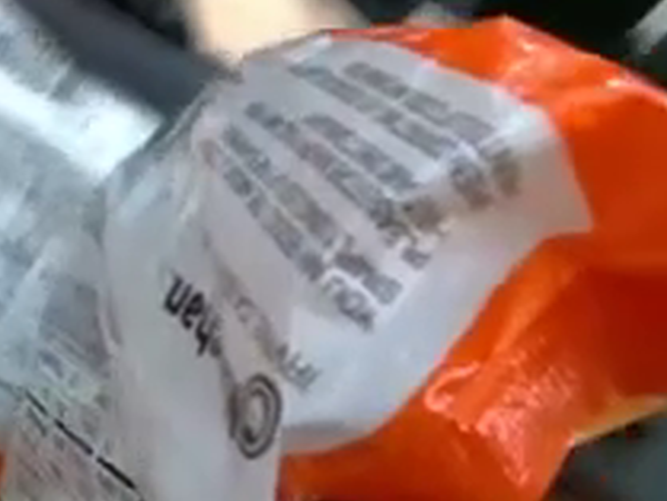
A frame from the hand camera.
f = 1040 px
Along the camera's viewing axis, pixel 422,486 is 81 millimeters out.
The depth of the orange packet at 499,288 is 85 millimeters.
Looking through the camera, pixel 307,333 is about 82 millimeters away.
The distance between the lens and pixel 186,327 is 91 millimeters.
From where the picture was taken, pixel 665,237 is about 87 millimeters away.
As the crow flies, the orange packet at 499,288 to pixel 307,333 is 15 millimeters.
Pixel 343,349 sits 81 millimeters from the camera.
